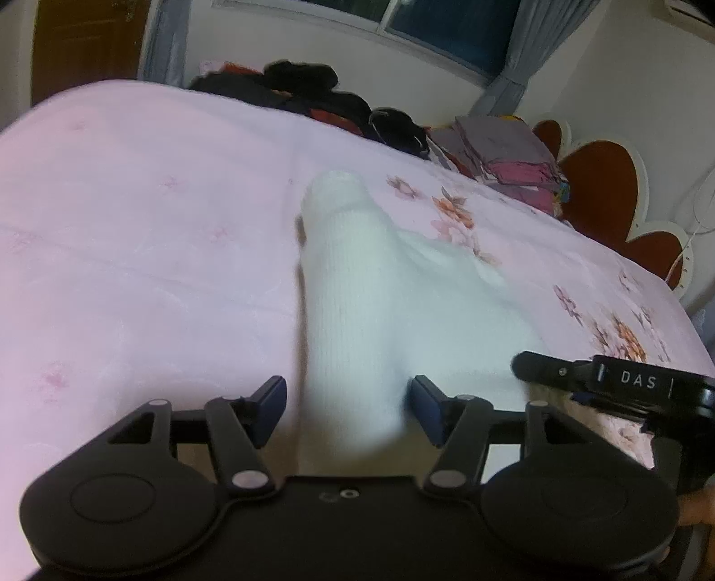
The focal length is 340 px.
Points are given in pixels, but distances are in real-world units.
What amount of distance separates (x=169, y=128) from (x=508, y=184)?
57.12 inches

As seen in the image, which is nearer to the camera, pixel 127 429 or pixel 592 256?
pixel 127 429

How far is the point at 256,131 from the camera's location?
1.220 ft

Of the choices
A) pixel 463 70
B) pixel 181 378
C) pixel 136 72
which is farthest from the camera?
pixel 463 70

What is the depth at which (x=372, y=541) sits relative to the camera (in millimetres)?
43

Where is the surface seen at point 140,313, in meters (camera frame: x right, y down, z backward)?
(-0.128, 0.013, -0.169)

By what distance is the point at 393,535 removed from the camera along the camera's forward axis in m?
0.045

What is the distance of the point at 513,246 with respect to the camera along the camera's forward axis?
443mm

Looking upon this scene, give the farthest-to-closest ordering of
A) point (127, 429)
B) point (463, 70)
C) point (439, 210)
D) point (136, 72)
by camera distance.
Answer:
1. point (463, 70)
2. point (136, 72)
3. point (439, 210)
4. point (127, 429)

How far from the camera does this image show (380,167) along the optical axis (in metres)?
0.431

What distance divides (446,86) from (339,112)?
1.007m

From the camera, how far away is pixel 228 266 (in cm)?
22.6

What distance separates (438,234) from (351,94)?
1.138 meters

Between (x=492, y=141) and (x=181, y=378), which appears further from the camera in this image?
(x=492, y=141)

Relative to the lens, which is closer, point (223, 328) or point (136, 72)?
point (223, 328)

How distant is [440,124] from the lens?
1.866 meters

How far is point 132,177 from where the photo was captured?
0.238 meters

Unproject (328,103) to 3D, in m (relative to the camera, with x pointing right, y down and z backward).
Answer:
(-0.107, -0.715, -1.143)

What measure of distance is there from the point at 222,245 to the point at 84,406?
0.153 metres

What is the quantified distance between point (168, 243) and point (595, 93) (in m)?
2.363

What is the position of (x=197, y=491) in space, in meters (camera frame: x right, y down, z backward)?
(-0.031, 0.038, -0.051)

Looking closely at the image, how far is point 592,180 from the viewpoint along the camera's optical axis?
1.412 metres

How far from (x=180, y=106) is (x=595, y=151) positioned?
6.307 feet
